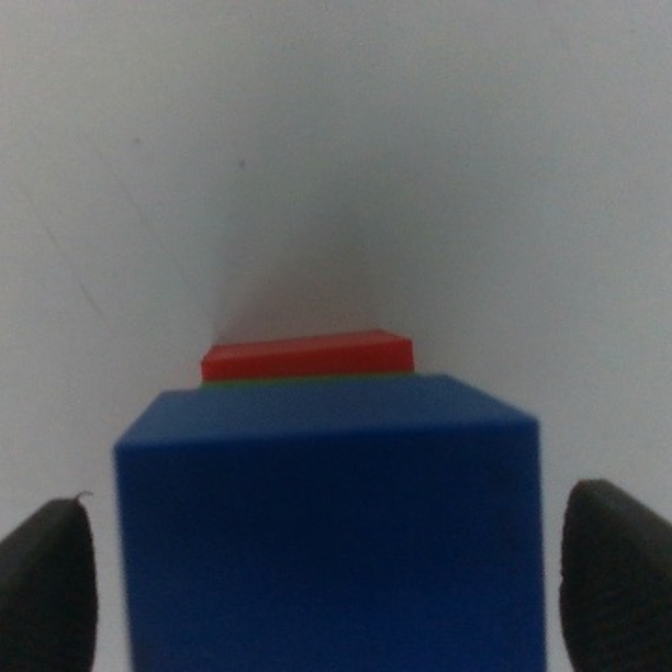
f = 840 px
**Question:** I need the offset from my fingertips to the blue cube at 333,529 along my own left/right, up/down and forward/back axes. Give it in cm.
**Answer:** The move is 0.1cm to the left, 0.0cm up and 0.3cm forward.

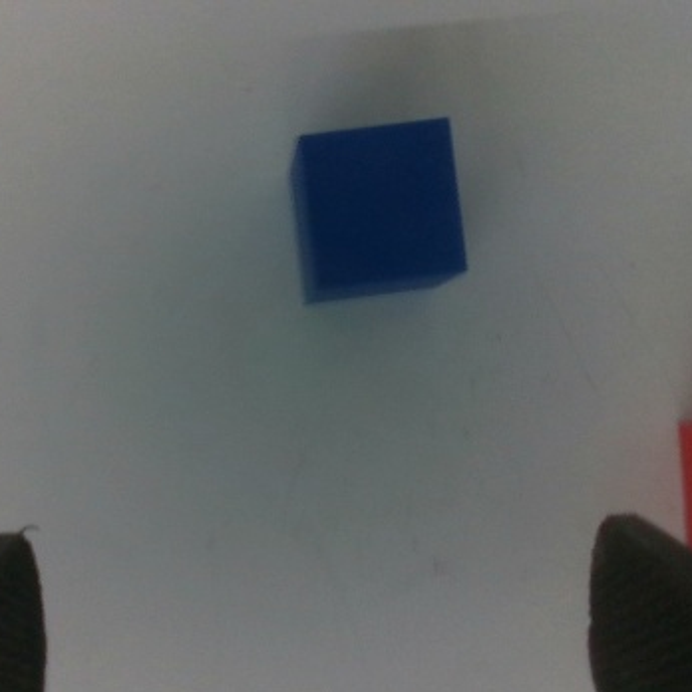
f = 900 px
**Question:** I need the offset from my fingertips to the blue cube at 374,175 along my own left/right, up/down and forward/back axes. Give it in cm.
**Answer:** The move is 2.3cm to the right, 1.9cm up and 18.6cm forward.

